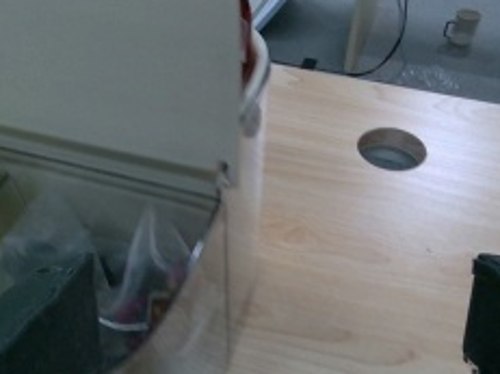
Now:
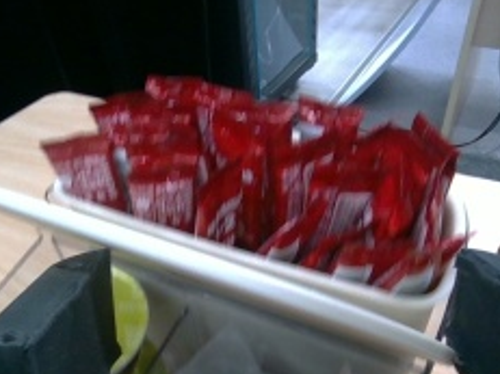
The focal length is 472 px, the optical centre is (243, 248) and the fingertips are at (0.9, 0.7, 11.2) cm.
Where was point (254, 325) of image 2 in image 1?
[72, 184]
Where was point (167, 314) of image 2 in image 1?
out of view
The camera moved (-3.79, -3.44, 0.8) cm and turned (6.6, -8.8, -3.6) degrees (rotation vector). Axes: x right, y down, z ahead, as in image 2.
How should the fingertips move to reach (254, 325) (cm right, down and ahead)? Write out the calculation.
In image 1: (72, 184)
Lens distortion: small
Without the rotation = (72, 184) rotated by (-6.6, 8.8, 3.6) degrees = (154, 232)
Parallax in x = 154 - 254 = -100 px
Pixels from centre = 154 - 243 = -89 px
Depth = (focal length * move right - pixels from centre * move ahead) / parallax = (472 * (-3.79) - (-89) * 0.8) / (-100) = (-1788.88 - (-71.2)) / (-100) = -1717.68 / (-100) = 17.2 cm
Right of the camera = (x - centre x) * depth / focal length = (254 - 243) * 17.2 / 472 = 0.4 cm
Down from the camera = (y - centre y) * depth / focal length = (325 - 248) * 17.2 / 472 = 2.8 cm
From the fingertips = (right, down, depth) - fingertips = (0.4, 2.8, 17.2) - (0.9, 0.7, 11.2) = (-0.5, 2.1, 6.0) cm
Is that point where the fingertips would close? no
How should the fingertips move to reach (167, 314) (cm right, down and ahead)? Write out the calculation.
In image 1: out of view, so can't triangulate
Depth by eye ~ 18.1 cm
Right of the camera = (x - centre x) * depth / focal length = (167 - 243) * 18.1 / 472 = -2.9 cm
Down from the camera = (y - centre y) * depth / focal length = (314 - 248) * 18.1 / 472 = 2.5 cm
From the fingertips = (right, down, depth) - fingertips = (-2.9, 2.5, 18.1) - (0.9, 0.7, 11.2) = (-3.8, 1.8, 6.9) cm
Is that point where the fingertips would close? no
